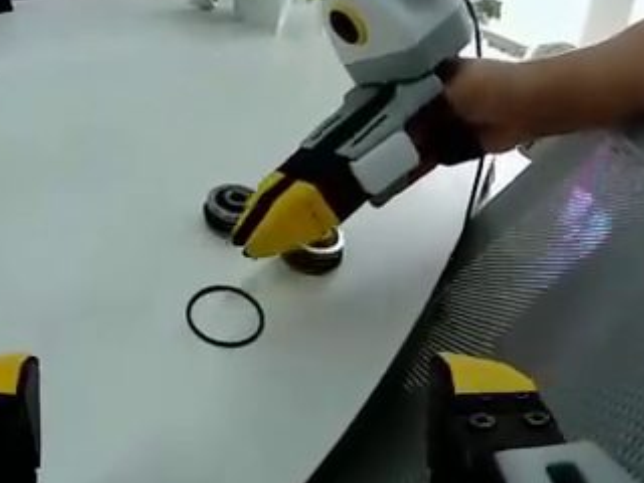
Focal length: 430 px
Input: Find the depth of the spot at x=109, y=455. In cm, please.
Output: 15.3 cm
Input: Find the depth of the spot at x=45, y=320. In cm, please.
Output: 19.1 cm
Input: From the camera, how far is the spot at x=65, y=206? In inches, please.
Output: 10.3 in
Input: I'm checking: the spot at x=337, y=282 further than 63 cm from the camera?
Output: No
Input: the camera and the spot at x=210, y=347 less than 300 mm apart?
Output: Yes
